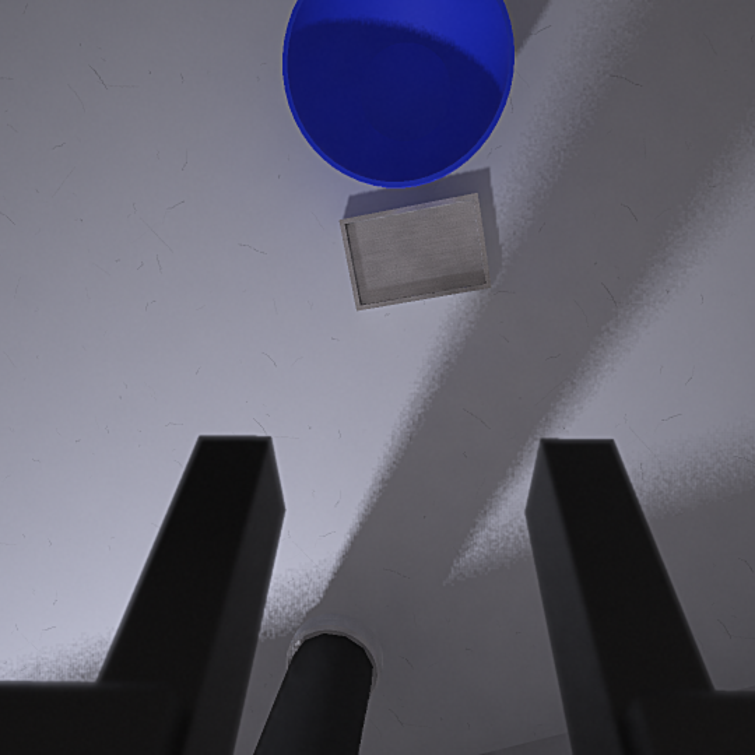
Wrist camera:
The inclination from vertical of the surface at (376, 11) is 43°.
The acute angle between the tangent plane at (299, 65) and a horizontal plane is 75°.
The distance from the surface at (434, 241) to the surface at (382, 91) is 0.118 metres.
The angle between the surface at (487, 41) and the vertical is 30°.
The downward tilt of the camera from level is 75°.
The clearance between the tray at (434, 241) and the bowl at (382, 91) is 0.025 metres.
